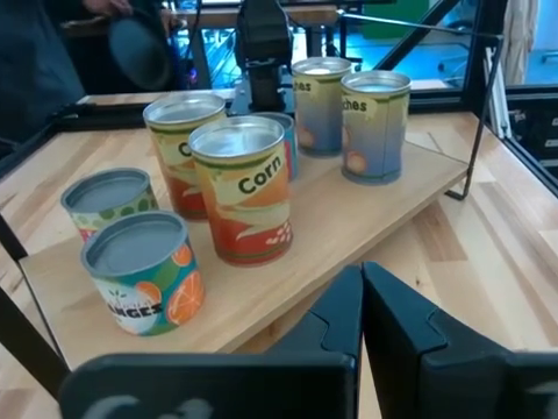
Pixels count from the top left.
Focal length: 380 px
Identify whether the corn can is left or right of the gripper in the image.
a: right b: left

b

How far in the gripper's pointing direction does the corn can lie beyond the fingertips?
a: 151 mm b: 80 mm

a

